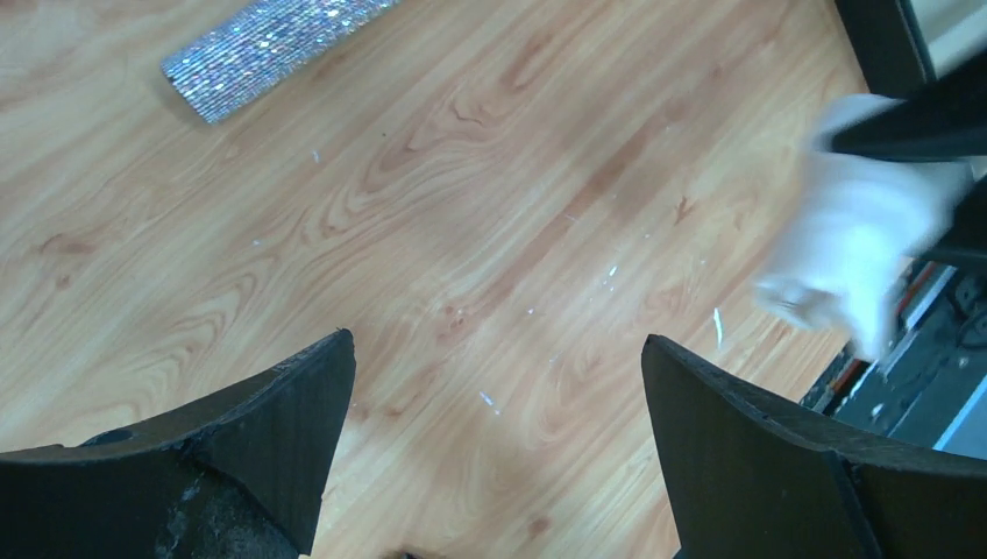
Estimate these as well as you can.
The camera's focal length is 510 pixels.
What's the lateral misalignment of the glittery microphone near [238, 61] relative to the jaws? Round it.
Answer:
5 in to the left
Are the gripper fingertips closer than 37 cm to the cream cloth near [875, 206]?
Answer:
yes
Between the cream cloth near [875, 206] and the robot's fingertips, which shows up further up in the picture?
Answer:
the cream cloth near [875, 206]
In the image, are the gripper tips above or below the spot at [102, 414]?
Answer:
above
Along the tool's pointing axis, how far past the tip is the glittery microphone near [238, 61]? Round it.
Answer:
7 in
